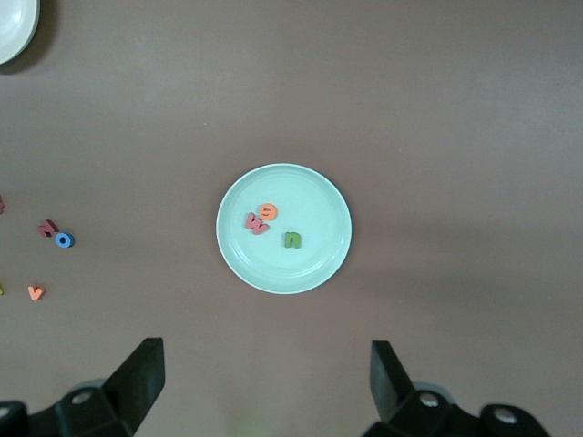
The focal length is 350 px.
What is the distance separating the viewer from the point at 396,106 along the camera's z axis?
49.1cm

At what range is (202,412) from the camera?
63.4cm

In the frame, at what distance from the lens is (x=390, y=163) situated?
0.510 meters

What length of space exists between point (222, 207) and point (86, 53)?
0.293 metres

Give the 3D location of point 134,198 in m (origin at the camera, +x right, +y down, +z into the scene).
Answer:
(-0.248, -0.034, 0.545)

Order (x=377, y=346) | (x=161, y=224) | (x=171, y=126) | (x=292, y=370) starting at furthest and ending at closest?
(x=292, y=370), (x=161, y=224), (x=171, y=126), (x=377, y=346)

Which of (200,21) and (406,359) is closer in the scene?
(200,21)

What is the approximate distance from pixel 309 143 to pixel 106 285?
0.408m

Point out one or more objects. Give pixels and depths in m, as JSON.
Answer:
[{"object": "green plate", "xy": [313, 187], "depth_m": 0.515}]

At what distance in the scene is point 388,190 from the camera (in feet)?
1.705

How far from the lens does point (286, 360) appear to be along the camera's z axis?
59.7cm

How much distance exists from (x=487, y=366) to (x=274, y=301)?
0.368 m

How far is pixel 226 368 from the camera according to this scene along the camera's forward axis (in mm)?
608

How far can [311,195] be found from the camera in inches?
20.44

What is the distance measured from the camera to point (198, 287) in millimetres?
575

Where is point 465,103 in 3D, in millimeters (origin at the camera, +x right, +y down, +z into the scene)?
(237, -162, 485)

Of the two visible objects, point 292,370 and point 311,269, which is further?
point 292,370

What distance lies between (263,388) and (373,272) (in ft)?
0.929
